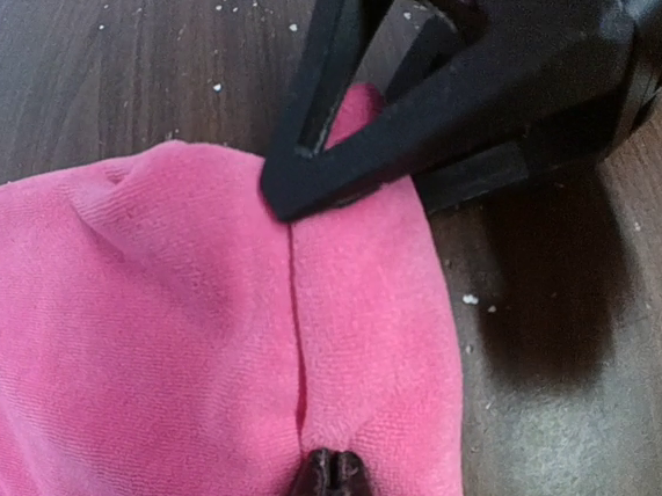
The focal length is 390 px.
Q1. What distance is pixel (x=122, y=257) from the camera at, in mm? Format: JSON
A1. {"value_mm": 110}

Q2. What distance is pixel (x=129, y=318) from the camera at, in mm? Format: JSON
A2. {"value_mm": 105}

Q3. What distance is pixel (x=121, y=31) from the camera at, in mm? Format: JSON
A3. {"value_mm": 167}

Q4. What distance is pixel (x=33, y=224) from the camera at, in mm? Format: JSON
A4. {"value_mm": 119}

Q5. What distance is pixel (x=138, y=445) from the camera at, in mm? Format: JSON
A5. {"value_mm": 91}

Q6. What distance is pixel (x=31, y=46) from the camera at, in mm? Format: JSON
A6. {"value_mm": 184}

